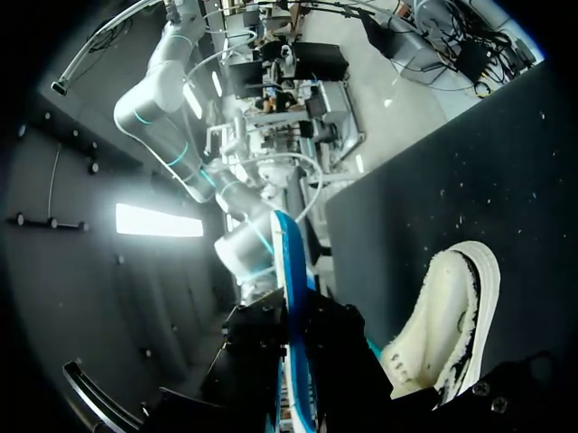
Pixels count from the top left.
Query: What is the distance between the camera and pixel (396, 256)? Tell me briefly.
Result: Pixel (396, 256) sits about 0.28 m away.
Query: Checking: how far is pixel (208, 339) from my camera right now? Tell me briefly.
Result: Pixel (208, 339) sits about 3.65 m away.
Query: So how far is pixel (396, 256) from pixel (275, 145)? Tell me briefly.
Result: I'd say 3.80 m.
Query: Judging from the image, how far is pixel (443, 208) from pixel (297, 200)? Tell me briefly.
Result: About 1.32 m, straight-line.
Query: Is it pixel (314, 93) or pixel (443, 208) that's farther from the camera? Tell me briefly.
Result: Pixel (314, 93) is deeper.
Query: With pixel (297, 200) as zero, what's the depth of pixel (275, 145)? Tell me briefly.
Result: The gap is 2.20 m.
